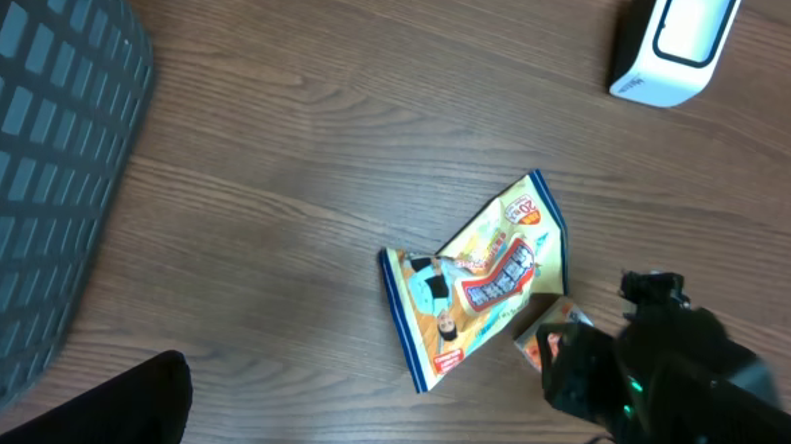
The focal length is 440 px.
fingertips to the yellow packet at (460,289) along approach axis: 28 cm
the yellow packet at (460,289) L-R distance from jaws: 4 cm to the right
